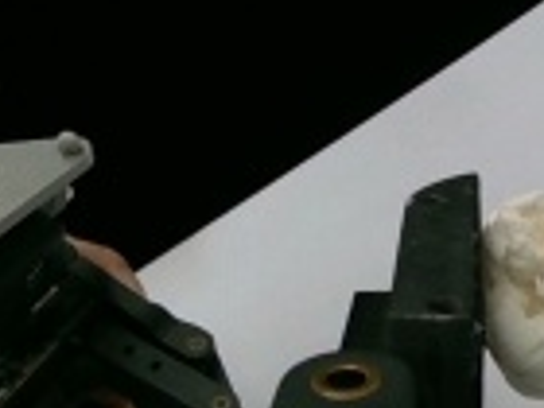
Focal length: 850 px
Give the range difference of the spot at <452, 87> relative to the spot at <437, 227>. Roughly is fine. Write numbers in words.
forty centimetres
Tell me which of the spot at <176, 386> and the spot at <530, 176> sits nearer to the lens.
the spot at <176, 386>
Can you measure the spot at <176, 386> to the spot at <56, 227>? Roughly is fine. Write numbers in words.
five centimetres
